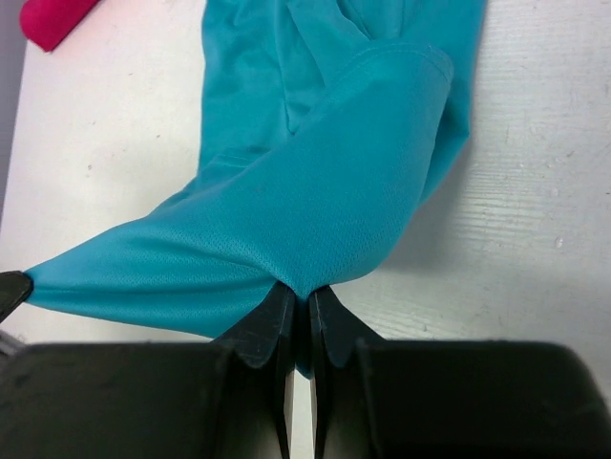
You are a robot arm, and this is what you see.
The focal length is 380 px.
The camera depth at the point at x=290, y=173 is 6.2 inches.
Of the point at x=544, y=28 and the point at x=400, y=81, the more distant from the viewpoint is the point at x=544, y=28.
The point at x=433, y=98 is at a depth of 7.3 inches.
The estimated distance from the point at x=557, y=258 to the point at x=544, y=28 is 5.4 inches.
The camera depth at the point at x=346, y=259 is 5.2 inches.
